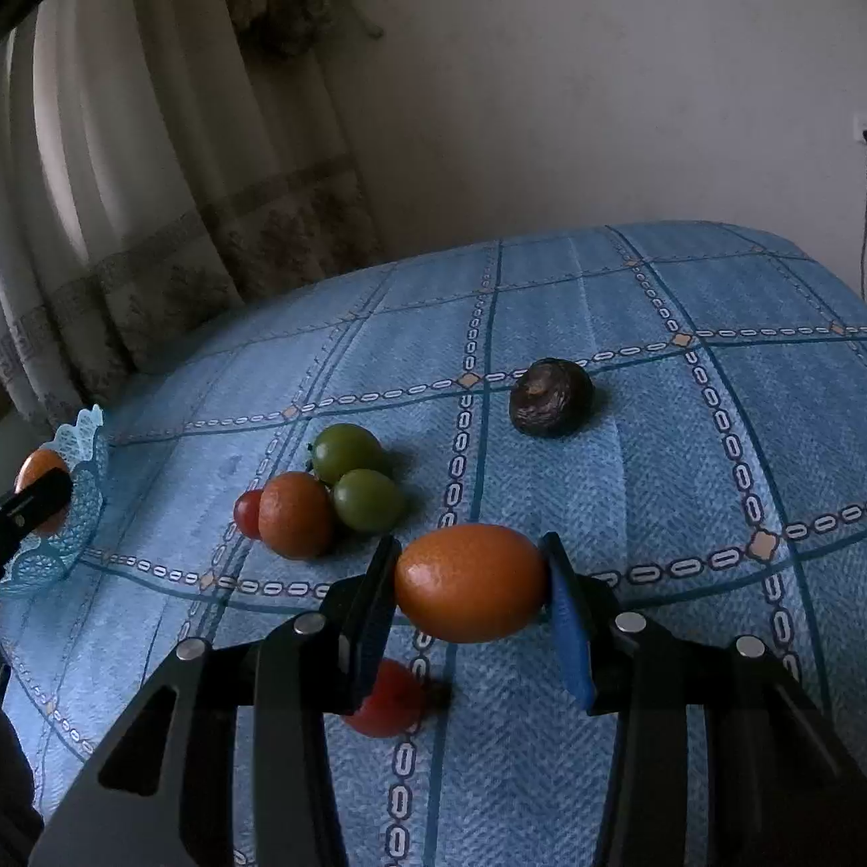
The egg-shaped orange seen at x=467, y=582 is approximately 39 mm in width.
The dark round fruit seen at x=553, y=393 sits 180 mm from the camera.
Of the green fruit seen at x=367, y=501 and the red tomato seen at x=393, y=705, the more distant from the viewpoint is the green fruit.
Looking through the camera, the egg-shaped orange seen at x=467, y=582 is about 94 mm away.
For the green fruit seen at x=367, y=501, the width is 30 mm.
